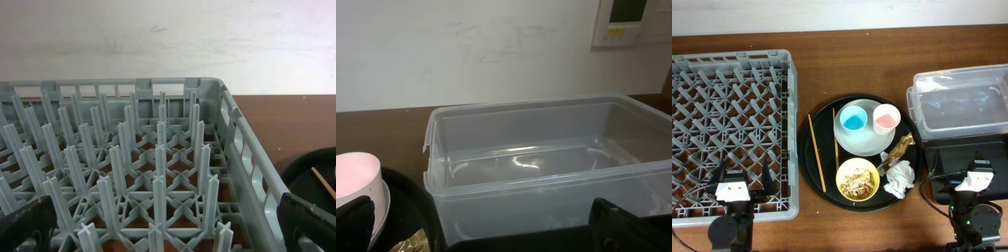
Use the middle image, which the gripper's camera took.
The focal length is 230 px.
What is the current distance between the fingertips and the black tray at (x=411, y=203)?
About 25.1 cm

